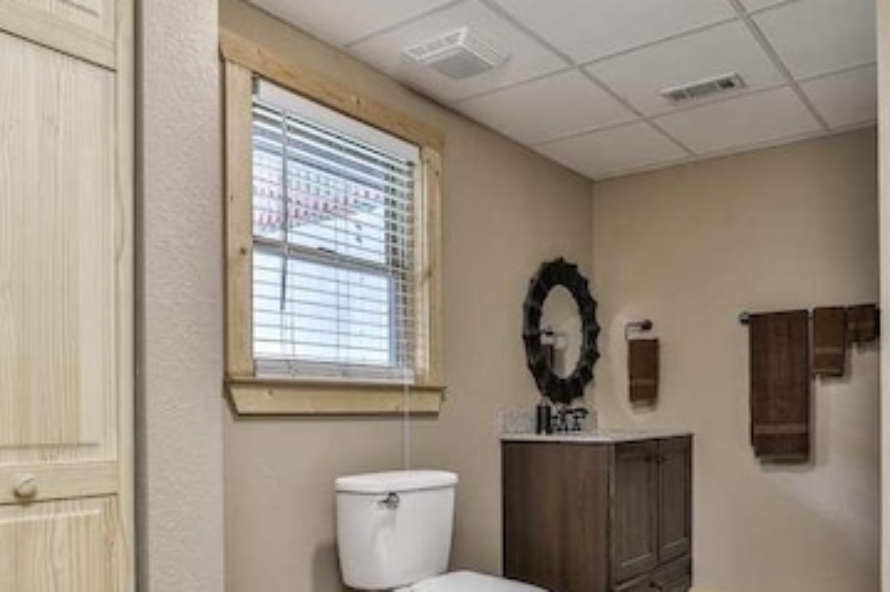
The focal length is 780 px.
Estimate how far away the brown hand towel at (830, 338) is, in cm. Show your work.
Endpoints: (829, 306), (830, 378)
True span ≈ 33.3 cm
Span in the image = √((830 − 829)² + (378 − 306)²) = 72 px
Depth = focal length × true span / span in the image = 780 × 33.3 / 72 = 360.7 cm
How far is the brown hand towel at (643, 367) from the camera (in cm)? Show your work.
Endpoints: (643, 337), (643, 407)
True span ≈ 37.0 cm
Span in the image = 407 − 337 = 70 px
Depth = focal length × true span / span in the image = 780 × 37.0 / 70 = 412.3 cm
